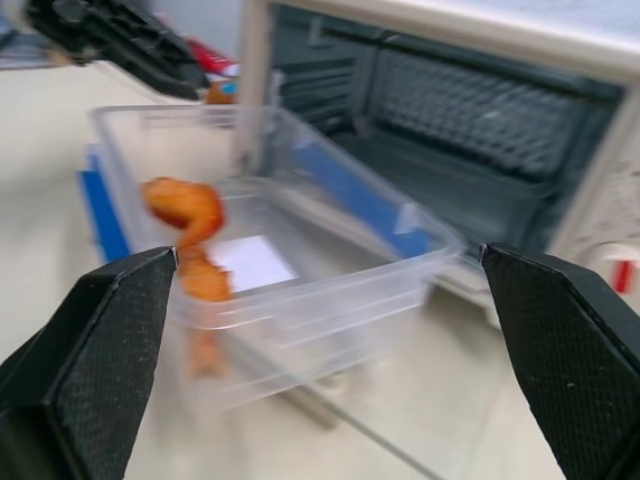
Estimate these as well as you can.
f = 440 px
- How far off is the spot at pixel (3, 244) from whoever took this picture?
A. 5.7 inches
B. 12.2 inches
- B. 12.2 inches
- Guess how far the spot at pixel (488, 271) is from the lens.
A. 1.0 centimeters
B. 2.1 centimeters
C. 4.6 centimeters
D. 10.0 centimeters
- D. 10.0 centimeters
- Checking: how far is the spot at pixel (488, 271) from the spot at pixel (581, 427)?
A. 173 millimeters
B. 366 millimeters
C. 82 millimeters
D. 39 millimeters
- D. 39 millimeters
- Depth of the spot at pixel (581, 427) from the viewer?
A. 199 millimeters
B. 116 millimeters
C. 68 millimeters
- C. 68 millimeters
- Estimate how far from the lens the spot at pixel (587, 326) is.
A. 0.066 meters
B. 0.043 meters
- A. 0.066 meters
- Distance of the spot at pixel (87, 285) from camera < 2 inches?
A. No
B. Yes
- A. No
